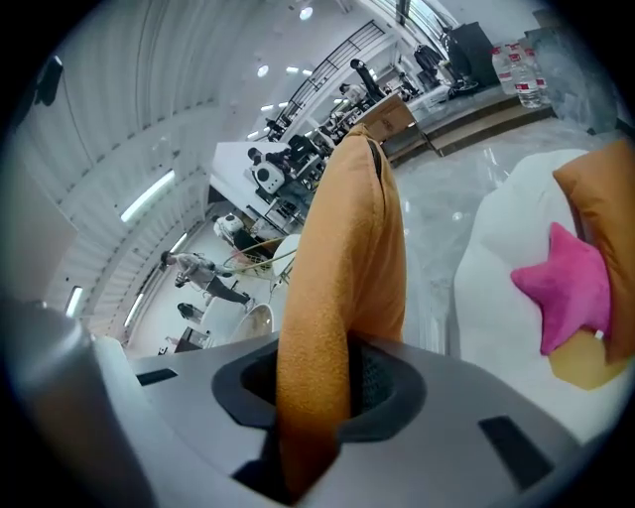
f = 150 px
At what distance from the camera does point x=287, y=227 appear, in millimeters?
~3594 millimeters.
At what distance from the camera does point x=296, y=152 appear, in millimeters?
~2796 millimeters.
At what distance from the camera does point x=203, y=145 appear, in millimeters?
~2259 millimeters.
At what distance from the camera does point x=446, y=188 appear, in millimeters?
~874 millimeters.
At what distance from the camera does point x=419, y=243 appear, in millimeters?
~821 millimeters.
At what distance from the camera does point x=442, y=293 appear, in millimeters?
~563 millimeters.
